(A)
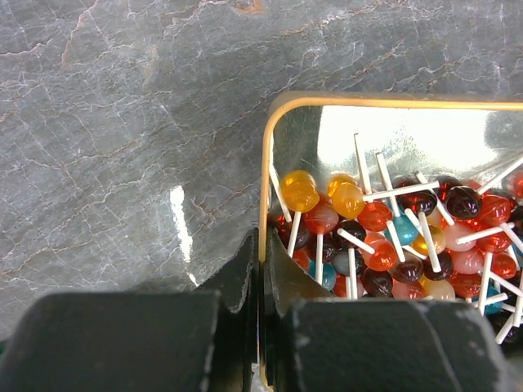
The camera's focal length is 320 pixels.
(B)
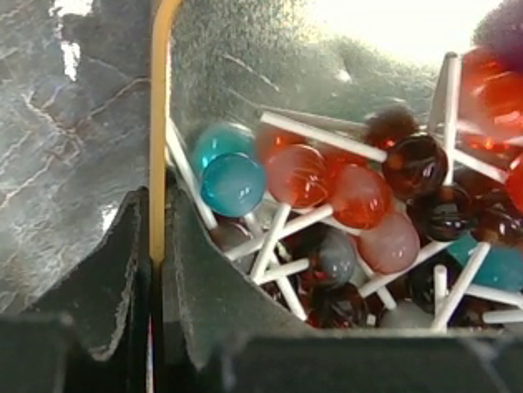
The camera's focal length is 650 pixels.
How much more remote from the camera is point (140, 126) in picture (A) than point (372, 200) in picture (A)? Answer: Around 0.053 m
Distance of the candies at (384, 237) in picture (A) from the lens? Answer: Around 0.157 m
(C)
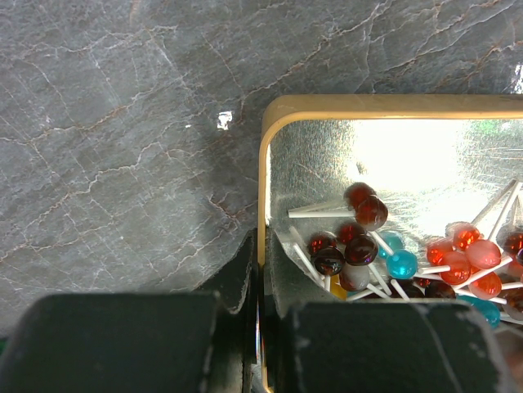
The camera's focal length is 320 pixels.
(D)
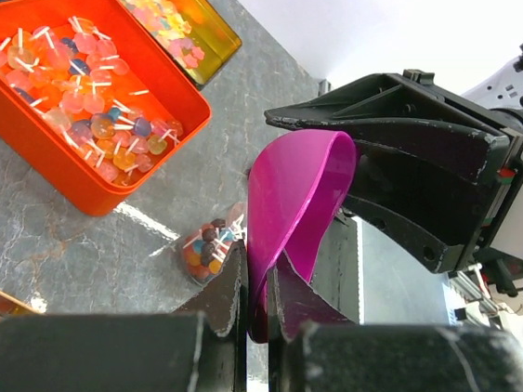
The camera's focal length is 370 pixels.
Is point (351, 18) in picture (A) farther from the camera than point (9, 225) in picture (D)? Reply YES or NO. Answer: NO
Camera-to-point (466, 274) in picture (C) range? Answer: Around 0.158 m
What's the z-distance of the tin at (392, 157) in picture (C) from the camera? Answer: Around 0.147 m
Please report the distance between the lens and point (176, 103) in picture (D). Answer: Around 0.449 m
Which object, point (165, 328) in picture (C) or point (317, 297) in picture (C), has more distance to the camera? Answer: Point (317, 297) in picture (C)
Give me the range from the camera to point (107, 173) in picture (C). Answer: Around 0.148 m
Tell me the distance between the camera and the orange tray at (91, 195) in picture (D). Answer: Around 0.318 m
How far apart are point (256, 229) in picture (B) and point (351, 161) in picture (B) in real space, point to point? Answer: Around 0.031 m
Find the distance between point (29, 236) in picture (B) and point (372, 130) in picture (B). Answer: Around 0.099 m
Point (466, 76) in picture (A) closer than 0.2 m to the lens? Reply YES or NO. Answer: NO
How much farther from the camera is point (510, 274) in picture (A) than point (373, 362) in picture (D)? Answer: 0.121 m
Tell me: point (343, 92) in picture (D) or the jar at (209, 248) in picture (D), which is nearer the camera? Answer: Point (343, 92) in picture (D)
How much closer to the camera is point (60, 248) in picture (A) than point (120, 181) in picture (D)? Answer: 0.165 m
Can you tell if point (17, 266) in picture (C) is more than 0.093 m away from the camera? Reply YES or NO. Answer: YES
